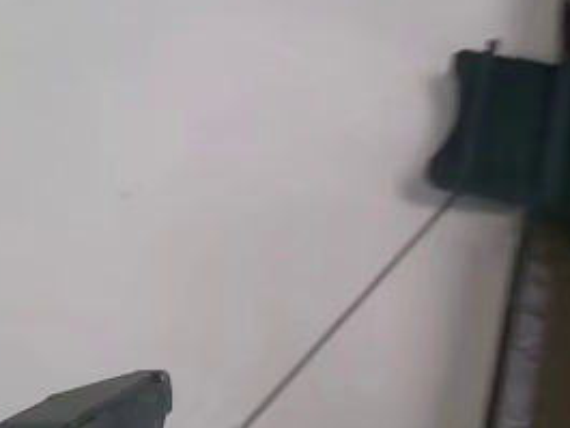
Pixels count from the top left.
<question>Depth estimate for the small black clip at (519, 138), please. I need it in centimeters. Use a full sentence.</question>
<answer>Along the camera's viewing axis, the small black clip at (519, 138) is 17.1 cm out.</answer>
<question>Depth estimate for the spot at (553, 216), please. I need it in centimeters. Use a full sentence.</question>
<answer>Along the camera's viewing axis, the spot at (553, 216) is 15.8 cm out.</answer>
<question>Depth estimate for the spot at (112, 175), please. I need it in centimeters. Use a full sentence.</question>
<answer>Along the camera's viewing axis, the spot at (112, 175) is 20.2 cm out.</answer>
